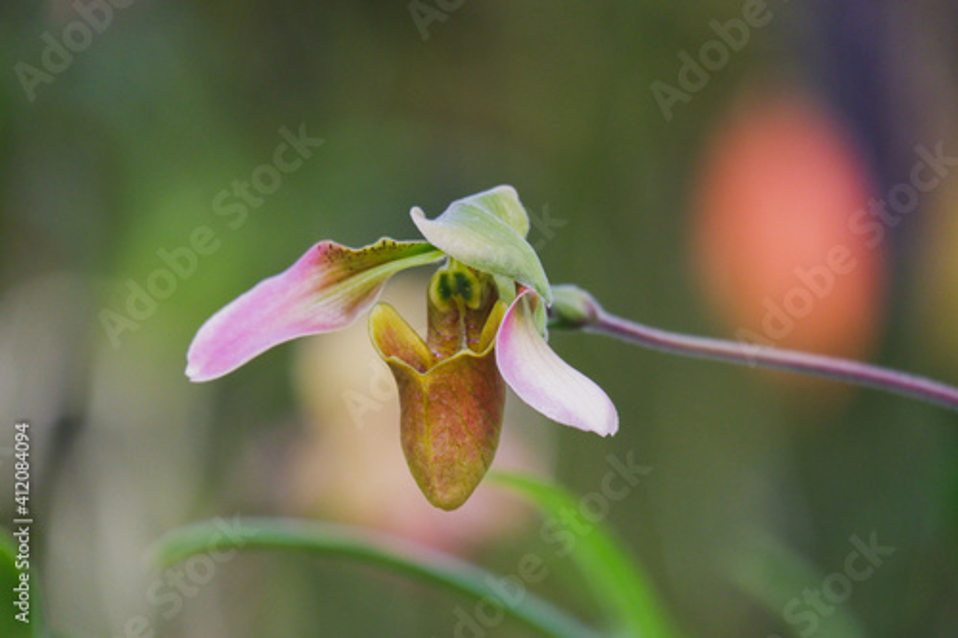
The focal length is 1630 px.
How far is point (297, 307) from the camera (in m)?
0.290
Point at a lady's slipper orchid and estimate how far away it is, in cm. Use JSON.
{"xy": [451, 347], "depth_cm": 29.4}
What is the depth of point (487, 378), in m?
0.279
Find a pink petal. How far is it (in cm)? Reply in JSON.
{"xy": [301, 301], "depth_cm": 29.1}
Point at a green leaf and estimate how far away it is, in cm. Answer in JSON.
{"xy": [600, 564], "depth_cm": 33.4}
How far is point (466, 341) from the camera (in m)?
0.293
